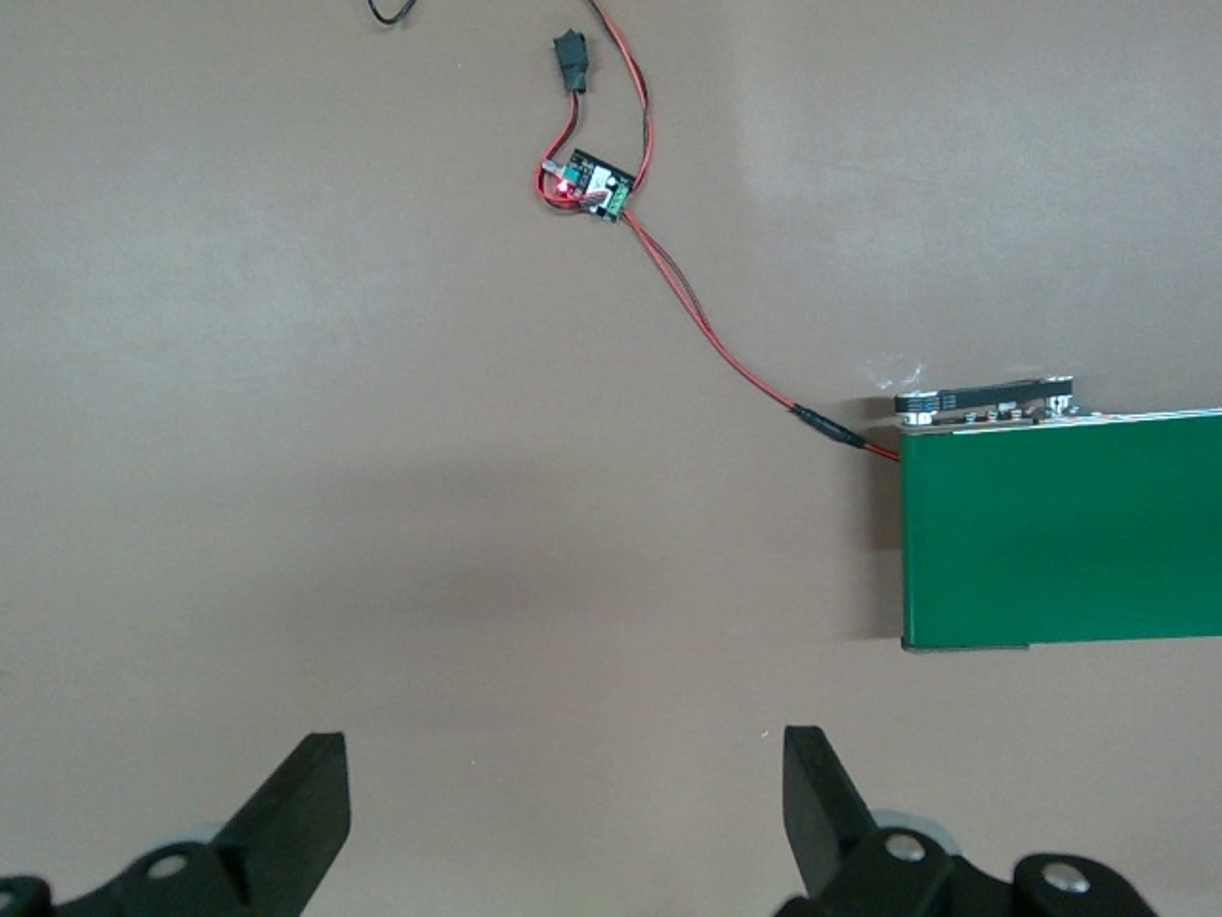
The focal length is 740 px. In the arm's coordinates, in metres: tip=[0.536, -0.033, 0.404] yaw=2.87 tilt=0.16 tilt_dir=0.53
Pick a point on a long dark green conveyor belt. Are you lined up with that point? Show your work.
Long dark green conveyor belt: at (1060, 535)
Spot straight below the gripper: (664, 438)
Gap right in the image ≈ 0.262 m
Gap up in the image ≈ -0.053 m
Image right, in the arm's axes = (cos(yaw), sin(yaw)) = (cos(2.87), sin(2.87)) = (-0.963, 0.268)
Image up, in the arm's axes = (-sin(yaw), cos(yaw)) = (-0.268, -0.963)
Move = gap right · image right + gap up · image up = 0.262 · (-0.963, 0.268) + (-0.053) · (-0.268, -0.963) = (-0.238, 0.121) m
Target = tip + move = (0.536, -0.033) + (-0.238, 0.121) = (0.298, 0.088) m
Distance to move = √((-0.238)² + 0.121²) = 0.267 m
Lined up (within 0.02 m)? 0.267 ≥ 0.02, so no
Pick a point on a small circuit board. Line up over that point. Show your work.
Small circuit board: at (589, 186)
Spot straight below the gripper: (664, 438)
Gap right in the image ≈ -0.051 m
Gap up in the image ≈ 0.183 m
Image right, in the arm's axes = (cos(yaw), sin(yaw)) = (cos(2.87), sin(2.87)) = (-0.963, 0.268)
Image up, in the arm's axes = (-sin(yaw), cos(yaw)) = (-0.268, -0.963)
Move = gap right · image right + gap up · image up = -0.051 · (-0.963, 0.268) + 0.183 · (-0.268, -0.963) = (0.000, -0.190) m
Target = tip + move = (0.536, -0.033) + (0.000, -0.190) = (0.536, -0.223) m
Distance to move = √(0.000² + (-0.190)²) = 0.190 m
Lined up already (within 0.02 m)? 0.190 ≥ 0.02, so no
